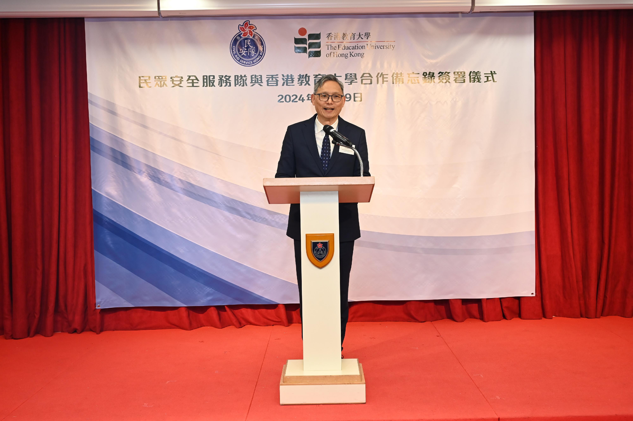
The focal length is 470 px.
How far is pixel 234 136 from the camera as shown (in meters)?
3.79

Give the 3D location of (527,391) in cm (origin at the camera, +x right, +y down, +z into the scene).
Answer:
(111, 95, 249)

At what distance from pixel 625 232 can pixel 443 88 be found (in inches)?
75.8

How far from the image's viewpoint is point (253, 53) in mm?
3791

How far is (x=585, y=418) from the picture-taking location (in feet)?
7.20

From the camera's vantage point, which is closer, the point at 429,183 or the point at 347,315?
the point at 347,315

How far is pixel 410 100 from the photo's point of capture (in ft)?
12.6

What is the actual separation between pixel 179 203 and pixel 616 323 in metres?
3.58

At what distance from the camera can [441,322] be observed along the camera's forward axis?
3.87 m

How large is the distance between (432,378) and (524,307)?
5.23ft

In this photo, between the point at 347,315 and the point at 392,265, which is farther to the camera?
the point at 392,265

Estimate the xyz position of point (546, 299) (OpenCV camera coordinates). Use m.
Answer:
(1.88, 0.73, 3.87)

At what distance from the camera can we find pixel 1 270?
147 inches

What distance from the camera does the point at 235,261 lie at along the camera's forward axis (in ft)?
12.6

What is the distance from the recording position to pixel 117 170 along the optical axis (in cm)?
379

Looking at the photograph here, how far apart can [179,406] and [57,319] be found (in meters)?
1.97

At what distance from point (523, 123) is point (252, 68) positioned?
223 centimetres

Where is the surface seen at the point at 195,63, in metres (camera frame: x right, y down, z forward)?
(-0.97, -1.18, 3.79)

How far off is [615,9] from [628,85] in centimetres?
62

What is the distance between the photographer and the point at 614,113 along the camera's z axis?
3914 millimetres

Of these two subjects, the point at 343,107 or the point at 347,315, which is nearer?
the point at 347,315
